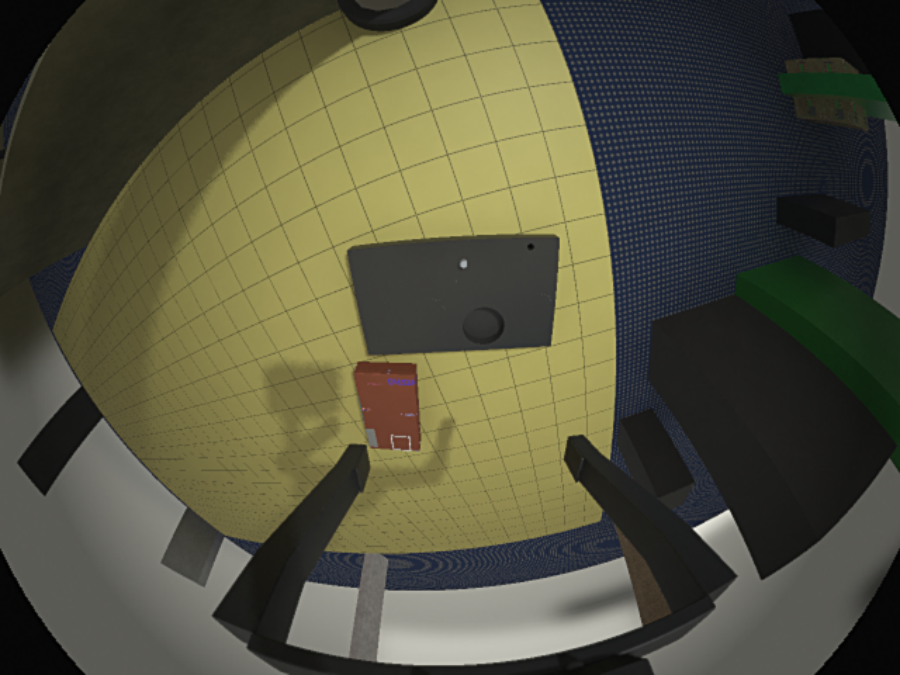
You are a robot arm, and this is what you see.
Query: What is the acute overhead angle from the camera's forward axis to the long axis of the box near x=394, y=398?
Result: 0°
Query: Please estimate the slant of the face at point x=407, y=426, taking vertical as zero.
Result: 90°
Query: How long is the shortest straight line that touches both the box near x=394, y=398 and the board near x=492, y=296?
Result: 0.020 meters
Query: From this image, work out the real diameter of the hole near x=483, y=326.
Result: 0.042 meters
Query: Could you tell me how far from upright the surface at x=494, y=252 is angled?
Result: 90°
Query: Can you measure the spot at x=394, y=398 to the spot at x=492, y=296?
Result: 0.162 meters
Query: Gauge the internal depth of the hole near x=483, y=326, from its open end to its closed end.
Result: 0.013 meters
